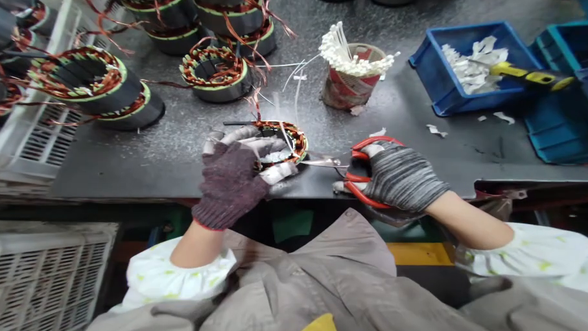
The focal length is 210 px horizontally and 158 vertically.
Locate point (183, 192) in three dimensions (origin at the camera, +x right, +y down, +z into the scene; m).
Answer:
(-0.189, 0.062, 0.340)

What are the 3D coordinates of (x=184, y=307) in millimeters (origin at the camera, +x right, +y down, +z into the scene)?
(-119, 202, 202)

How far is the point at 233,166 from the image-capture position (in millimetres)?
228

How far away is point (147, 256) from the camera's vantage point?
0.260 meters

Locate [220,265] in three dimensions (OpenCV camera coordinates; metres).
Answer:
(-0.100, 0.178, 0.260)

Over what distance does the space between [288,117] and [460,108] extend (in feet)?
0.964

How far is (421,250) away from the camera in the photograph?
957mm

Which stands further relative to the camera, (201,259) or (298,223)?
(298,223)

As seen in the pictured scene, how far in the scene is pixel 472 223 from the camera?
0.253 meters

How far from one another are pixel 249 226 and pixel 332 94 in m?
0.651

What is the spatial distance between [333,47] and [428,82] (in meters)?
0.235

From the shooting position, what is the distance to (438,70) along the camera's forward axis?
0.384 m

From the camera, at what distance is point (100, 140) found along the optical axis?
1.259ft

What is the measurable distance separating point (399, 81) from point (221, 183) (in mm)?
441

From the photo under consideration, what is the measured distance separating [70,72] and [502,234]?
27.08 inches

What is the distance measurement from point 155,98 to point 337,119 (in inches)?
14.47

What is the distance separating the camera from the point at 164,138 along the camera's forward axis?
1.255ft

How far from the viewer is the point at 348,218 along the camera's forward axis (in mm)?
520

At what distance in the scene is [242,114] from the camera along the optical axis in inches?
15.83
